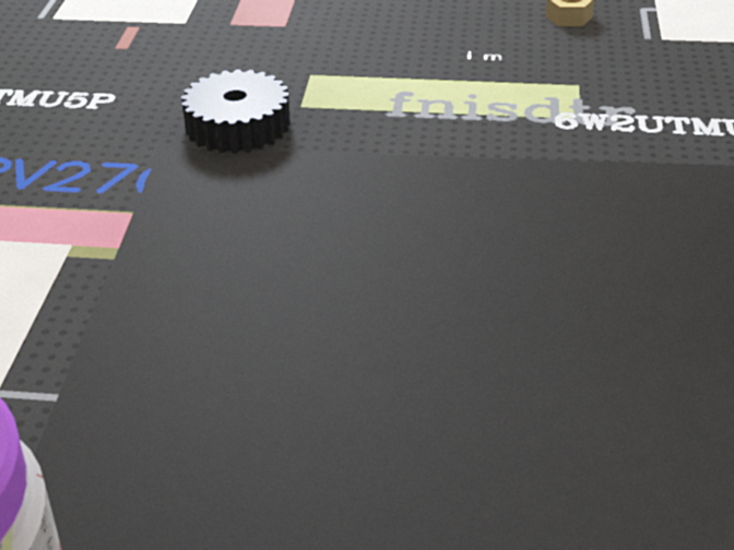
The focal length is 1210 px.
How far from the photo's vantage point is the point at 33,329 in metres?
0.54

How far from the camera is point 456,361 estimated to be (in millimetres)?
515

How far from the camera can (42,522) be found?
283 mm

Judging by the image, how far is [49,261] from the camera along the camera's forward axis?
22.64 inches

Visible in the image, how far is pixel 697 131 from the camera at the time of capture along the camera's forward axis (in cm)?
66.0

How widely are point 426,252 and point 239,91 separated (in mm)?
161

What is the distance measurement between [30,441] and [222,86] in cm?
25.9

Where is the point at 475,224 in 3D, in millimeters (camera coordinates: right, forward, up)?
(53, 594, 25)

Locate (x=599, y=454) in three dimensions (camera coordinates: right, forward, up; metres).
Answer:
(0.090, 0.471, -0.070)

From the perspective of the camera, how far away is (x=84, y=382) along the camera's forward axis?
507 mm

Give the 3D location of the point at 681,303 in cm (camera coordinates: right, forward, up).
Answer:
(14.0, 54.3, -1.3)

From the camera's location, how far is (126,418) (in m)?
0.49

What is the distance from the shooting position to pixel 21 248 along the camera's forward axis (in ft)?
1.92

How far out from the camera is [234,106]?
650 millimetres
